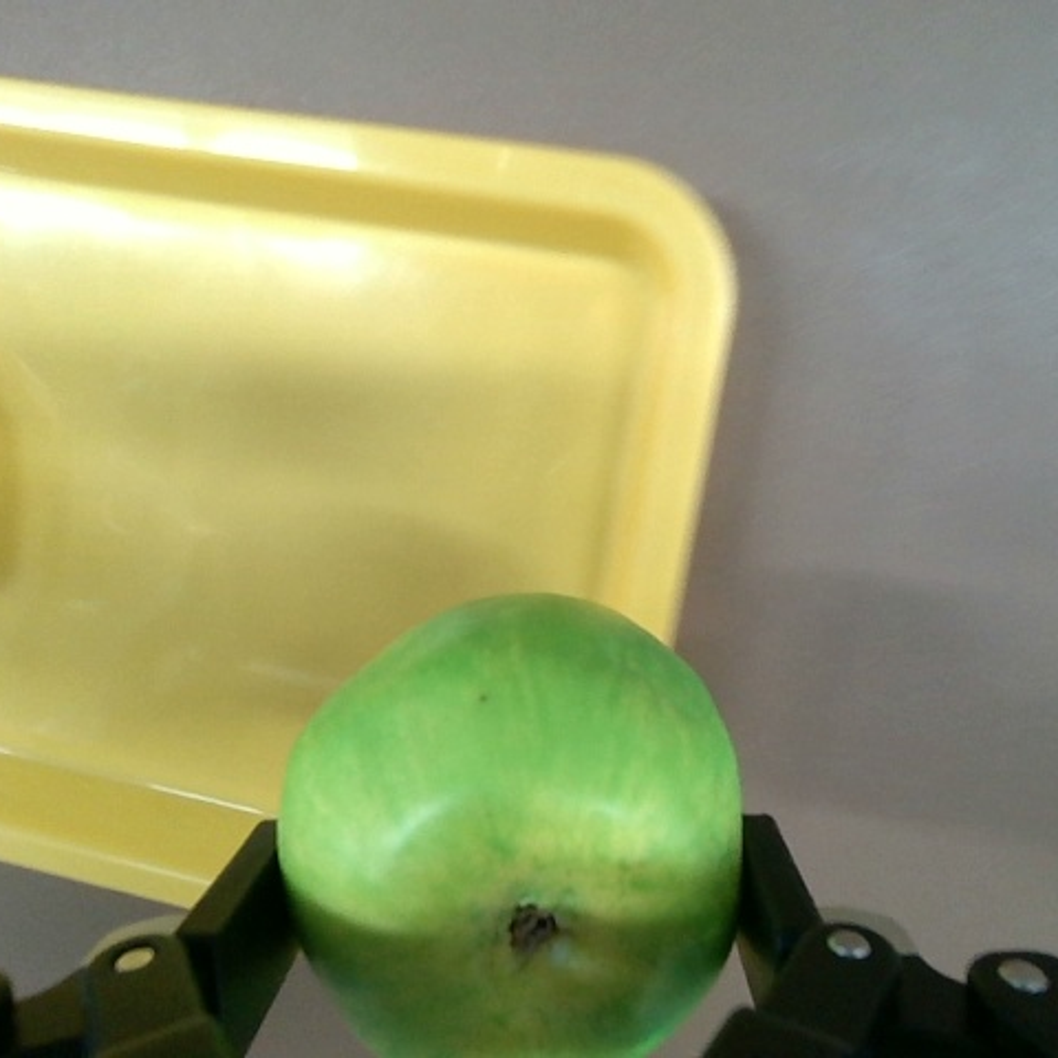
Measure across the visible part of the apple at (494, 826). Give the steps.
Real span ≈ 7.2 cm
Edge pixels: (278, 826), (739, 826)
Apparent span = 739 − 278 = 461 px
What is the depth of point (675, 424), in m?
0.232
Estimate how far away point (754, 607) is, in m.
0.274
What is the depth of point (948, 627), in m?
0.266
